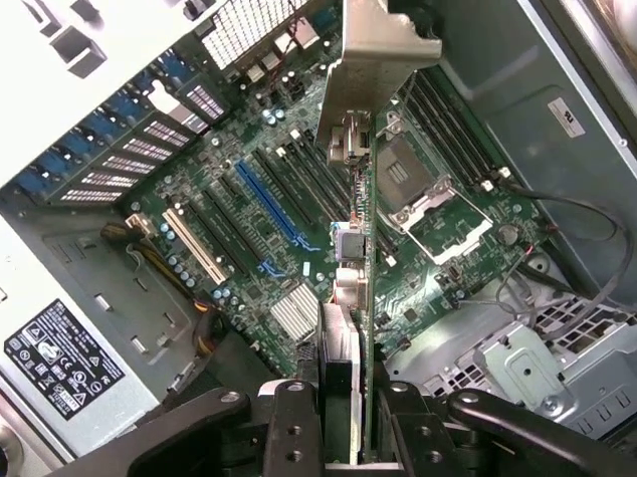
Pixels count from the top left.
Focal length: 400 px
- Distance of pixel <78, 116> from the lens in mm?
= 230
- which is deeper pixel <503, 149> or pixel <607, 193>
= pixel <503, 149>
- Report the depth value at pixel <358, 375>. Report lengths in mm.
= 118
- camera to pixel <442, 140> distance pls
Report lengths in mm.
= 381
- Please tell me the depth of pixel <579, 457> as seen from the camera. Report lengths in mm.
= 77
